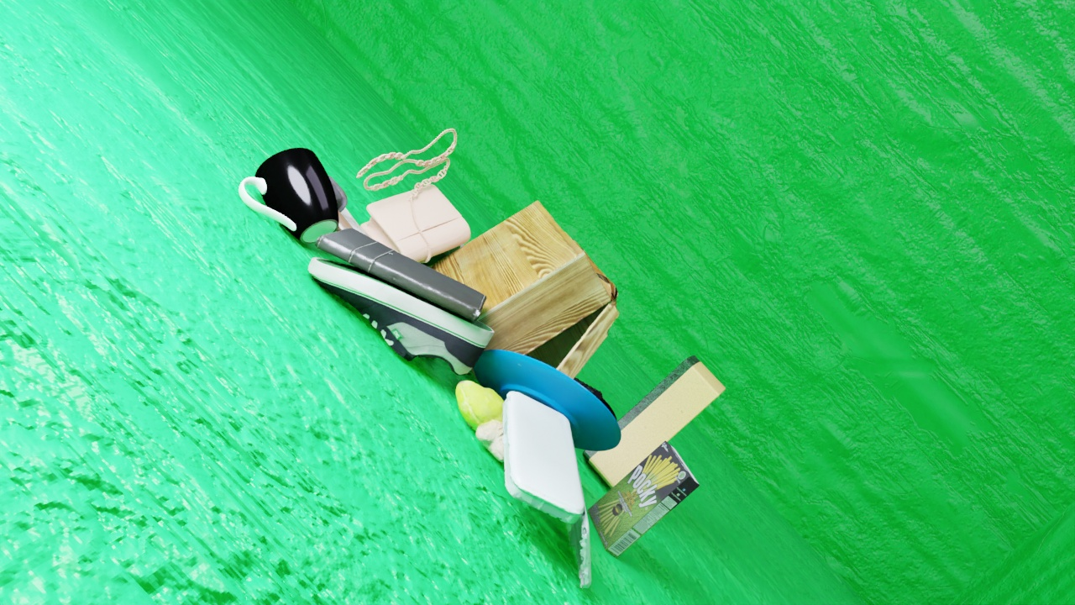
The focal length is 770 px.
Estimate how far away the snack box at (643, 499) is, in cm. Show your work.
Opposite edges: (600, 536), (684, 462)
Physical span ≈ 15.1 cm
Span in the image = √((684 − 600)² + (536 − 462)²) = 112 px
Distance from the camera = focal length × physical span / span in the image = 770 × 15.1 / 112 = 103.8 cm
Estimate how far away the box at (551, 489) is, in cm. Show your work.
Opposite edges: (548, 406), (581, 587)
Physical span ≈ 21.4 cm
Span in the image = √((581 − 548)² + (587 − 406)²) = 184 px
Distance from the camera = focal length × physical span / span in the image = 770 × 21.4 / 184 = 89.6 cm
